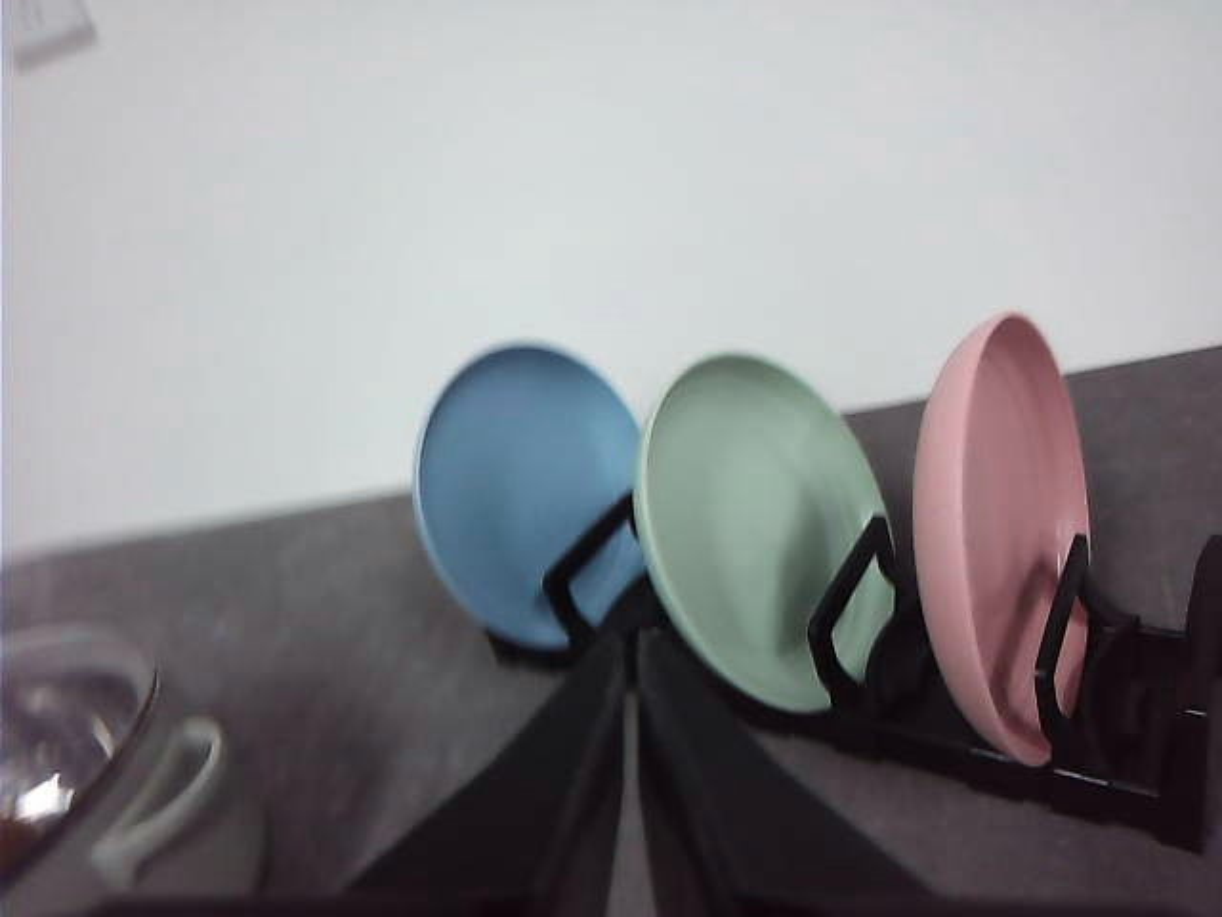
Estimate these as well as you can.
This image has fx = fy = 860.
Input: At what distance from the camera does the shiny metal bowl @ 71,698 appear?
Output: Roughly 486 millimeters.
